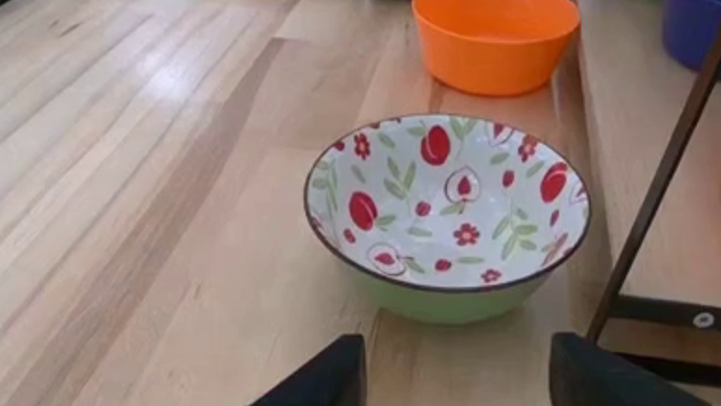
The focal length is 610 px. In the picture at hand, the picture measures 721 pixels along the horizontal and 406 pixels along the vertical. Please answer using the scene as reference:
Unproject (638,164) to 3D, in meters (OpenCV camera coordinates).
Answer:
(0.135, -0.019, 0.286)

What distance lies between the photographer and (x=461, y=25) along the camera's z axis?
1.572ft

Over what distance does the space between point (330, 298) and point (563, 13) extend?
28.9 cm

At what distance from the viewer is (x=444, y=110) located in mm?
415

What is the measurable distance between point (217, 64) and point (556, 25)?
25.2 centimetres

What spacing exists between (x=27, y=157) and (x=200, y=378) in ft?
0.686

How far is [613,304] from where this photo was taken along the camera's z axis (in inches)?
8.71

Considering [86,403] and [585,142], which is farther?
[585,142]

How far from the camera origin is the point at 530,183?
285mm

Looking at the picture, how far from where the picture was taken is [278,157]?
375 millimetres

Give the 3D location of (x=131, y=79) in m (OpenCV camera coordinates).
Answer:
(-0.162, -0.087, 0.453)

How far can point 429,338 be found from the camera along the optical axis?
262mm

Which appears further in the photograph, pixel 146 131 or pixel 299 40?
pixel 299 40

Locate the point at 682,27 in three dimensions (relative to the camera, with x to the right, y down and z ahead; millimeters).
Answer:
(192, -104, 354)

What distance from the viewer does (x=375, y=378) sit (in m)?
0.246

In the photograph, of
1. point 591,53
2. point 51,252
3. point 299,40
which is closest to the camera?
point 51,252

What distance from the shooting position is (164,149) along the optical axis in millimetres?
382

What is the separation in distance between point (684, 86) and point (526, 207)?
14.7 cm

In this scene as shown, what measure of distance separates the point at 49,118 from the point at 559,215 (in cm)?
33.1

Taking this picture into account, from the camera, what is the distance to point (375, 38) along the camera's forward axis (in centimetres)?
50.5

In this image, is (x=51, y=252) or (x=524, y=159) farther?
(x=51, y=252)

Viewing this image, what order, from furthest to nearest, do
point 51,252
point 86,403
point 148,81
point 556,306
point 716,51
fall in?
point 148,81
point 51,252
point 556,306
point 86,403
point 716,51

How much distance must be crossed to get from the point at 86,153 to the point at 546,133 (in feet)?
0.944
